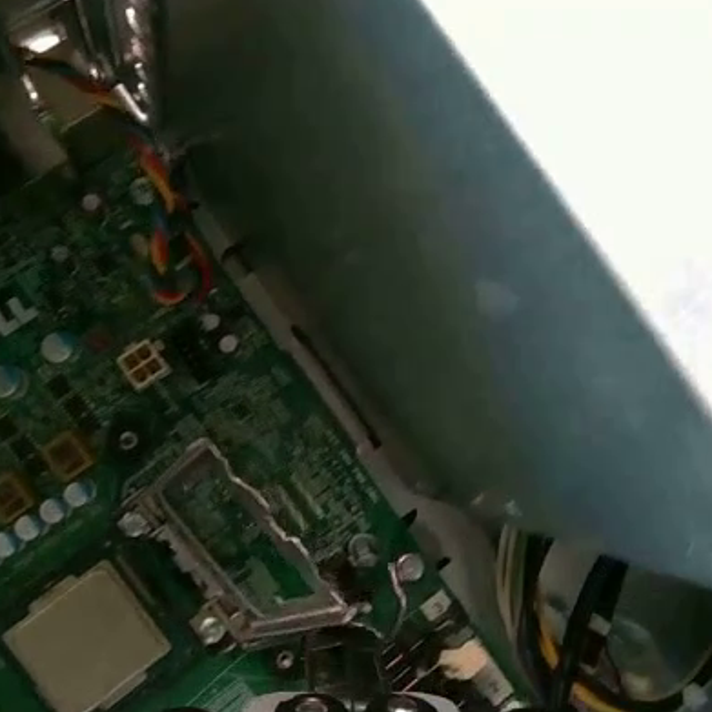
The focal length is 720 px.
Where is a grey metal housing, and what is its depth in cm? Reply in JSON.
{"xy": [503, 248], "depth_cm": 8.7}
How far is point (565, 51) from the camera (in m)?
0.07
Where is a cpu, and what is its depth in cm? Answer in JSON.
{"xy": [86, 641], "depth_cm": 18.9}
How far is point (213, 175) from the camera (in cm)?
18.9
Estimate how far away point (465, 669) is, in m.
0.19
